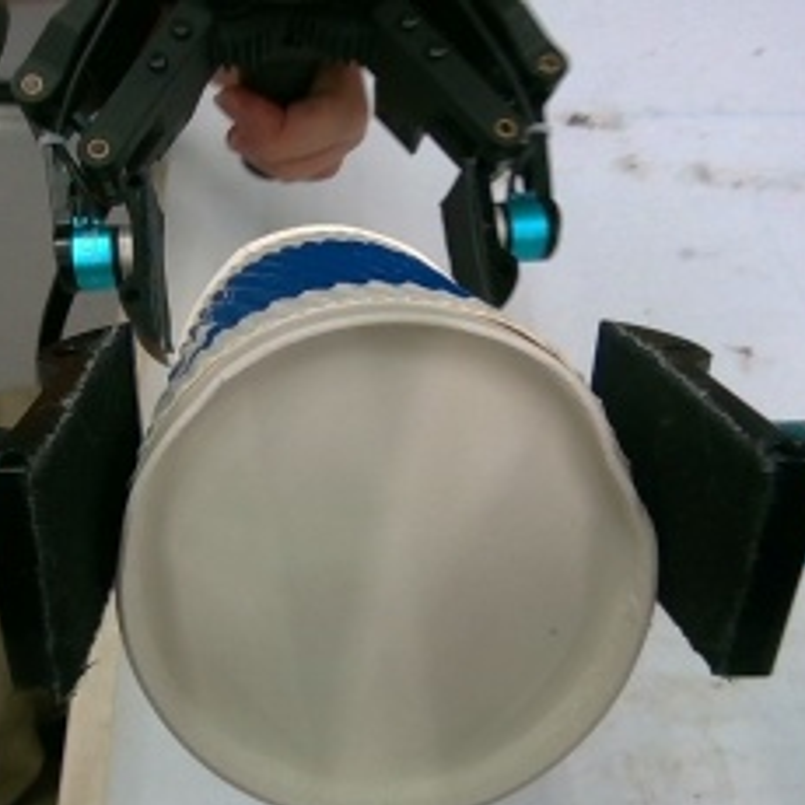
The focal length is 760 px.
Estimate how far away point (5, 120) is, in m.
1.453
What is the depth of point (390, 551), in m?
0.086
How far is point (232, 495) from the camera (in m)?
0.084
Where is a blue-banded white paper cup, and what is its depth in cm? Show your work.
Pixel: (390, 568)
Edges: (145, 451), (642, 640)
Span in the image = √((642 - 145)² + (640 - 451)²) = 532 px
Actual span ≈ 6.2 cm
Depth = focal length · actual span / span in the image = 760 · 6.2 / 532 = 8.9 cm
